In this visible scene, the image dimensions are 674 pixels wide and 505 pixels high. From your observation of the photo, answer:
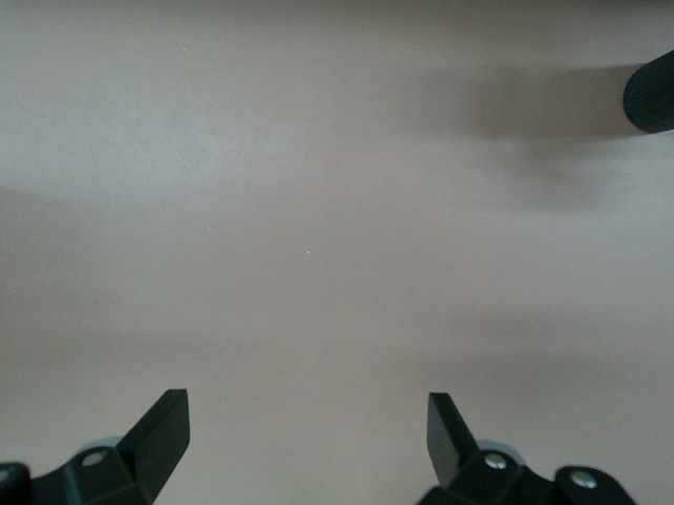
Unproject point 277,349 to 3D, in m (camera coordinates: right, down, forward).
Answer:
(-0.089, 0.147, 0.618)

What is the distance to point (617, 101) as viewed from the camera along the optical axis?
0.564 m

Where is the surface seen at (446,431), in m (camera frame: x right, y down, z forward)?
(0.033, 0.053, 0.120)

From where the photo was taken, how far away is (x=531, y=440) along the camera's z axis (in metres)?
0.618

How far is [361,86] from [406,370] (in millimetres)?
420

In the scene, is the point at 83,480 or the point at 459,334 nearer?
the point at 83,480

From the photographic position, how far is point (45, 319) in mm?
627

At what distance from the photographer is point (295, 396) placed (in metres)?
0.625

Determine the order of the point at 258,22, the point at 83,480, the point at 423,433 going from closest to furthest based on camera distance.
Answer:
the point at 83,480 < the point at 258,22 < the point at 423,433

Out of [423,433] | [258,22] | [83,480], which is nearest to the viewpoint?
[83,480]

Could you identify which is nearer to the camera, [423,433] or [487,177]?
[487,177]

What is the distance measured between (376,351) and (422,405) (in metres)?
0.111

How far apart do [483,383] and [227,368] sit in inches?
15.37

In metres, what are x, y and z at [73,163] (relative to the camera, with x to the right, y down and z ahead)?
(-0.389, -0.131, 0.600)

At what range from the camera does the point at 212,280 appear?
611 millimetres

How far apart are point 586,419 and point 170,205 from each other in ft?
2.312

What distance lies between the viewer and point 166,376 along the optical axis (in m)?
0.630

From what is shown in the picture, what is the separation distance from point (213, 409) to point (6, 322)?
34.8 centimetres

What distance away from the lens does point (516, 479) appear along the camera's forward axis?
0.098 metres

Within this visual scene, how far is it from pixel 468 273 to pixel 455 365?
0.141 meters

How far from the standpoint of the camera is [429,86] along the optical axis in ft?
1.872

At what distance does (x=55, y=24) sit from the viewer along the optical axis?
58.0 centimetres
